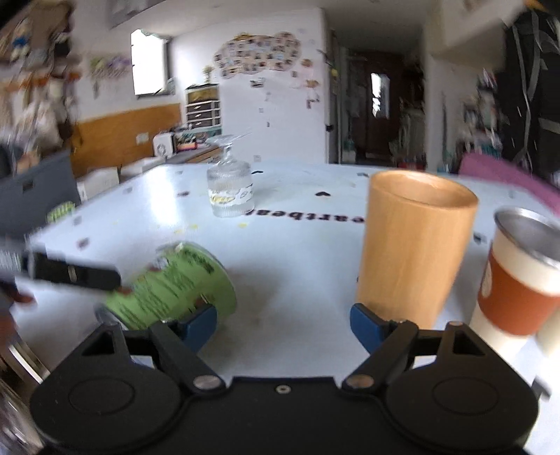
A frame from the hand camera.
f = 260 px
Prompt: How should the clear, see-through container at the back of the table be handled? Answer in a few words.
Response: Grip it gently and keep it upright.

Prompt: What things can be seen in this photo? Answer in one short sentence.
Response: A white table holds a green block-like object, a clear container and some cups, with black gripper fingers in front.

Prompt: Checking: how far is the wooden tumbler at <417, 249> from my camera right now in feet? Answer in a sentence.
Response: I'd estimate 0.4 feet.

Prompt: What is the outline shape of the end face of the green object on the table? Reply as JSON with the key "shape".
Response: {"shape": "hexagon"}

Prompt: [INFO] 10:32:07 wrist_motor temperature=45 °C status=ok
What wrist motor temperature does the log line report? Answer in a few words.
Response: 45 °C

